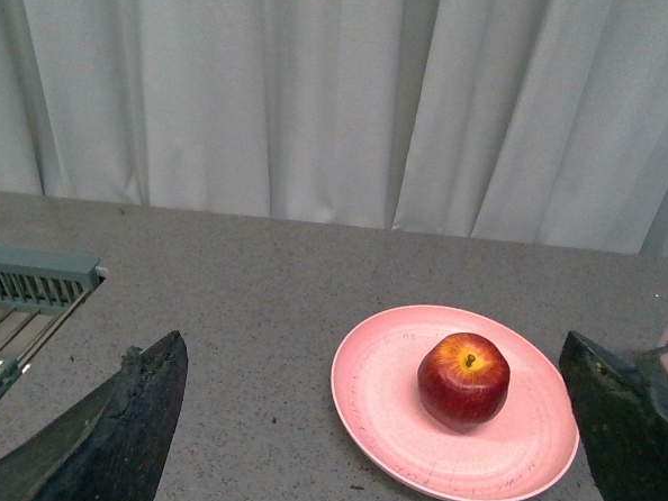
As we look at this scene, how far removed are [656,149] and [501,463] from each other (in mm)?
513

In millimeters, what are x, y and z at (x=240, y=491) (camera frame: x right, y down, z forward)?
(-75, 194, 351)

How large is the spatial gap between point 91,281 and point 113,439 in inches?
23.93

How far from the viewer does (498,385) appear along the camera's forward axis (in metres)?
0.373

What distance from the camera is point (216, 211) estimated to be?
759mm

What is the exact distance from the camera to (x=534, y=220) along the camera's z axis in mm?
703

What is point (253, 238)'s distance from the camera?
0.689m

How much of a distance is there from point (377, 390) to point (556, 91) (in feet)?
1.484

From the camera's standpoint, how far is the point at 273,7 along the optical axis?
0.594 m

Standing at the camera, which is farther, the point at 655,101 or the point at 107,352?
the point at 655,101

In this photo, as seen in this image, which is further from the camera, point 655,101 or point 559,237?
point 559,237

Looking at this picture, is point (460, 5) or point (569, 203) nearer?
point (460, 5)

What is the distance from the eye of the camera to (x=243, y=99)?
2.137 feet

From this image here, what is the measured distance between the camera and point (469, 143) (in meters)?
0.656

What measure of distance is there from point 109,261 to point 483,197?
559 mm

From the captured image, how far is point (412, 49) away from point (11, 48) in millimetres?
586

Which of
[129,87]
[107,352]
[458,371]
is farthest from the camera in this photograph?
[129,87]

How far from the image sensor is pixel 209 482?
35.6 cm

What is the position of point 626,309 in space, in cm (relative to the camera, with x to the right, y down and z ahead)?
(38.8, 7.8, 59.3)

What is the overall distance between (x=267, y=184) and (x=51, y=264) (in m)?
0.329

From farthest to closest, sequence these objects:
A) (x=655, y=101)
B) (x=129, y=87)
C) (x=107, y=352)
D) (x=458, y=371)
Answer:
1. (x=129, y=87)
2. (x=655, y=101)
3. (x=107, y=352)
4. (x=458, y=371)

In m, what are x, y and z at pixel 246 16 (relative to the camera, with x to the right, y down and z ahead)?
(-0.115, -0.308, 0.593)

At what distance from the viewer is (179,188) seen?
2.441 feet
